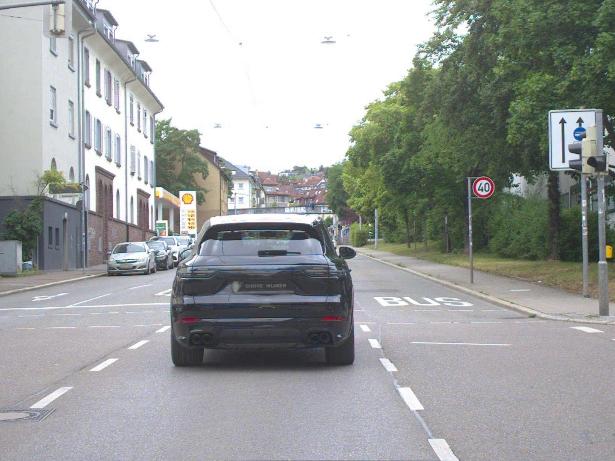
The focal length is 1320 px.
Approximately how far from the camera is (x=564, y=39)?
29754 mm

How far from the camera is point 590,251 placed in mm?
46478

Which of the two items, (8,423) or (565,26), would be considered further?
(565,26)

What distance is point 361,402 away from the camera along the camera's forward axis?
1126cm

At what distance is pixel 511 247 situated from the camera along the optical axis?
190 ft

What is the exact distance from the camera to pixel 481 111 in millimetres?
41163

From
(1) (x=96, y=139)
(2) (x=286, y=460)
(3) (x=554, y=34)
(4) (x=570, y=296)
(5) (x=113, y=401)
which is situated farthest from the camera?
(1) (x=96, y=139)

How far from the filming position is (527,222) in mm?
56357

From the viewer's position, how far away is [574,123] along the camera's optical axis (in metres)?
27.5

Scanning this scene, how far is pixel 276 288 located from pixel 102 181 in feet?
177

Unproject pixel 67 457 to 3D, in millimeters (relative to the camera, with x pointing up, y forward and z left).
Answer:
(-1473, 8630, 1566)

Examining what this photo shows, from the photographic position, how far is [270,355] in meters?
13.7

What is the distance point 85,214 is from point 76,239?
1.74m

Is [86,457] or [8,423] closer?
[86,457]

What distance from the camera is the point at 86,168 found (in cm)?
6173

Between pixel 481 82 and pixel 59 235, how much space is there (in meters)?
21.0

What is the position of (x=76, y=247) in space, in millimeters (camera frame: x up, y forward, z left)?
(-779, 59394, 10383)

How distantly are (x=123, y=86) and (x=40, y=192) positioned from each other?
2025cm

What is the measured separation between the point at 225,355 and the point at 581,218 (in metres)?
35.3

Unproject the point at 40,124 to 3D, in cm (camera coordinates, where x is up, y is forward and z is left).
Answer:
(432, 5434, 1098)

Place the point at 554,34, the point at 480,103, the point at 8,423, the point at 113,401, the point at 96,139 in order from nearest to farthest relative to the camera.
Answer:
the point at 8,423 < the point at 113,401 < the point at 554,34 < the point at 480,103 < the point at 96,139

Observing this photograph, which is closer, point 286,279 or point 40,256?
point 286,279

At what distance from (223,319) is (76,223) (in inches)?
1862
